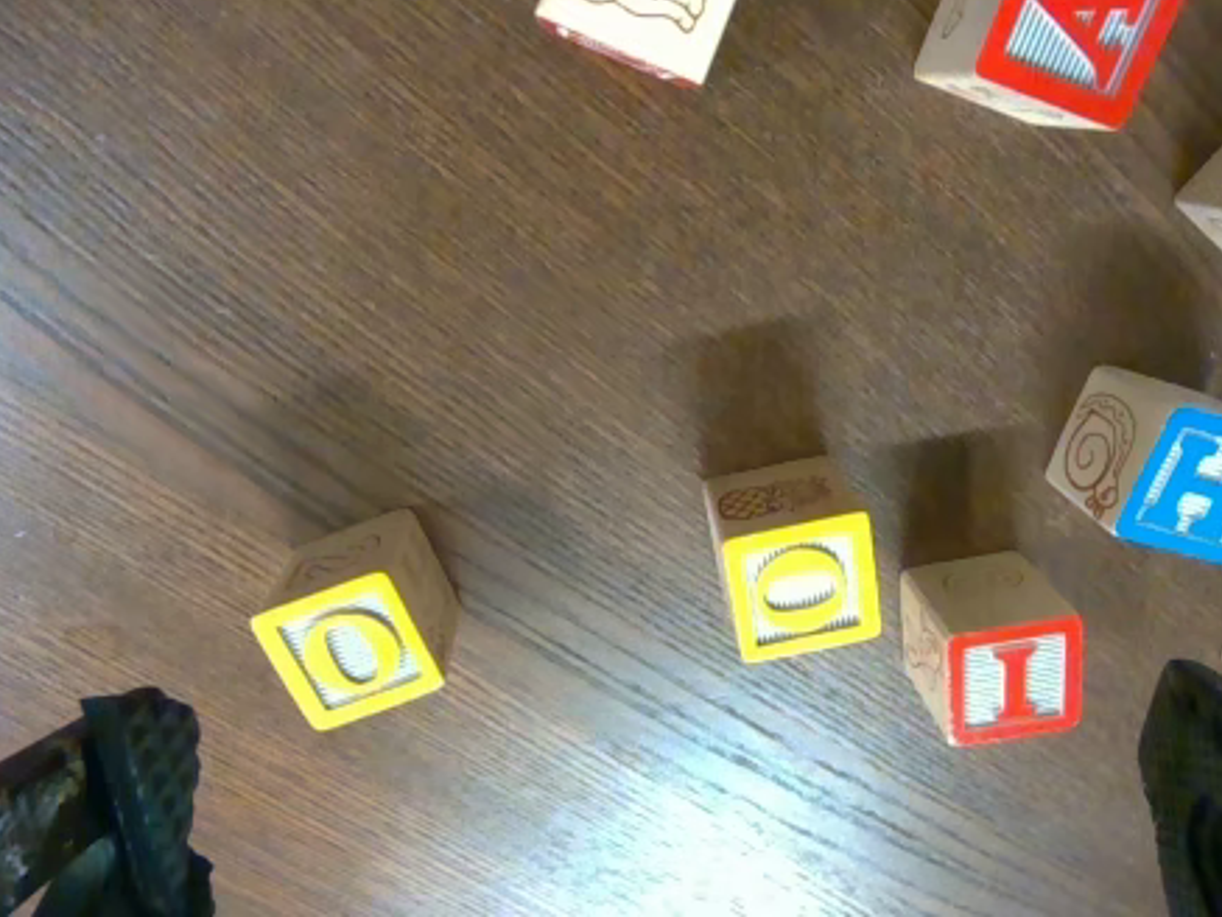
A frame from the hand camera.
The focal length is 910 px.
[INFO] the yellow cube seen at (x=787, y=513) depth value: 18.8 centimetres
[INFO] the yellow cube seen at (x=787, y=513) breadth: 3.1 centimetres
